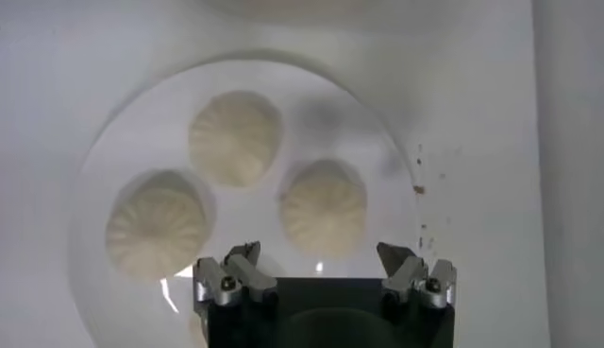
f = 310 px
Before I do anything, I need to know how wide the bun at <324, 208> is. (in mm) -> 88 millimeters
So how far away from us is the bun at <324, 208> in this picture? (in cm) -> 30.9 centimeters
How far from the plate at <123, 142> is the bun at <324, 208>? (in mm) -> 195 millimeters
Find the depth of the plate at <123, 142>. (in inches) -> 10.8 inches
